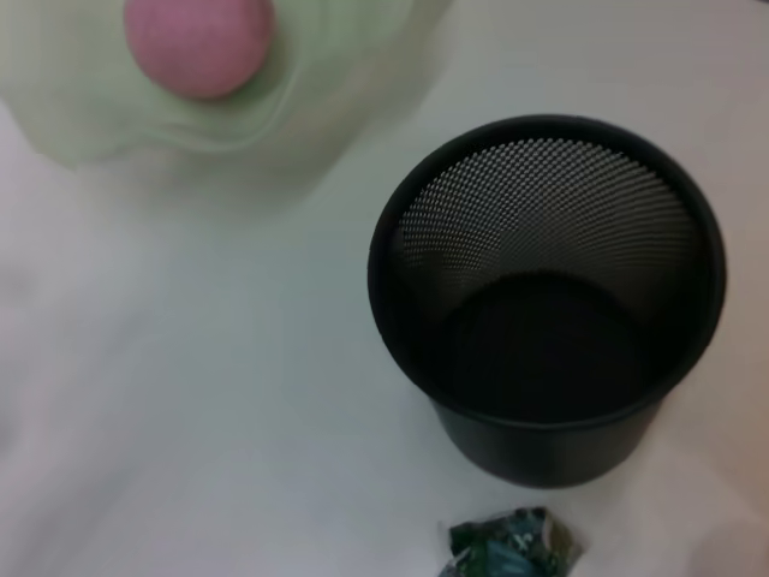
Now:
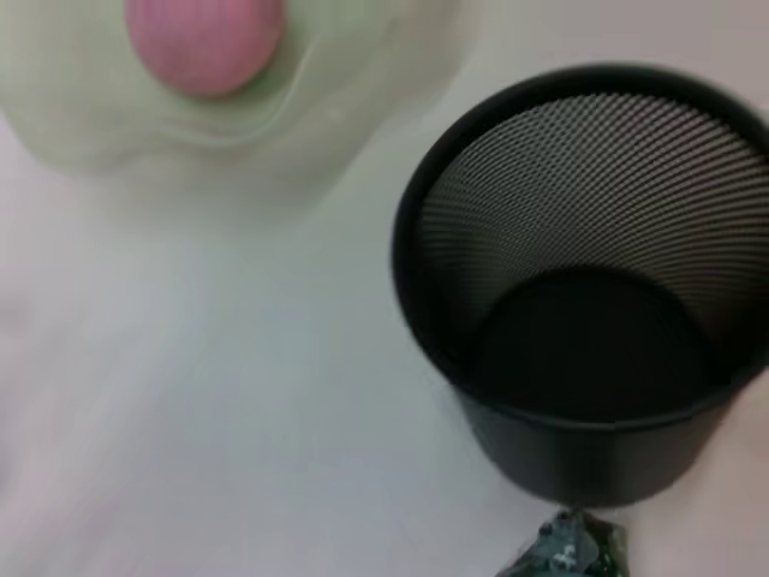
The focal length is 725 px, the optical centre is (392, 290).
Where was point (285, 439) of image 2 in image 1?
[275, 421]
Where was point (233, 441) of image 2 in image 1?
[228, 423]
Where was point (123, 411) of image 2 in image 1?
[125, 394]
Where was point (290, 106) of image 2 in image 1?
[279, 109]
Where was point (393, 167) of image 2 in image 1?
[375, 170]
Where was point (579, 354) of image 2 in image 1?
[540, 348]
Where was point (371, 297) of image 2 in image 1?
[354, 292]
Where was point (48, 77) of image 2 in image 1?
[48, 75]
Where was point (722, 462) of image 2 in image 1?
[661, 445]
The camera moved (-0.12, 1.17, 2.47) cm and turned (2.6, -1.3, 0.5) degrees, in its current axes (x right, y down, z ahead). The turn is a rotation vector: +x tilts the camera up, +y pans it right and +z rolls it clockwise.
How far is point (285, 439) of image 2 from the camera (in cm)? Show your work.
Match in image 1: (275, 421)
Lens distortion: small
Without the rotation = (275, 421) rotated by (-2.6, 1.3, -0.5) degrees = (292, 456)
Disparity in y = 456 - 439 = 17 px
Pixels from centre = 456 - 290 = 166 px
Depth = (focal length * move down - pixels from centre * move ahead) / disparity = (725 * 1.17 - 166 * 2.47) / 17 = (848.25 - 410.02) / 17 = 438.23 / 17 = 25.8 cm
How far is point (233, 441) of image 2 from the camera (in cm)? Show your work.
Match in image 1: (228, 423)
Lens distortion: small
Without the rotation = (228, 423) rotated by (-2.6, 1.3, -0.5) degrees = (245, 458)
Disparity in y = 458 - 441 = 17 px
Pixels from centre = 458 - 290 = 168 px
Depth = (focal length * move down - pixels from centre * move ahead) / disparity = (725 * 1.17 - 168 * 2.47) / 17 = (848.25 - 414.96) / 17 = 433.29 / 17 = 25.5 cm
